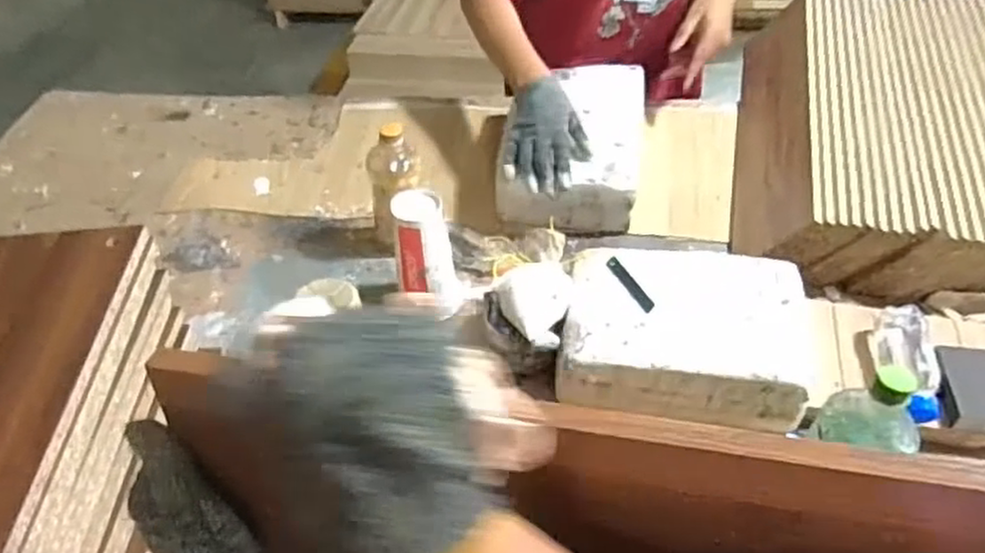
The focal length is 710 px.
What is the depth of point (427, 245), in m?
0.856
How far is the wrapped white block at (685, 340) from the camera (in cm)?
81.8
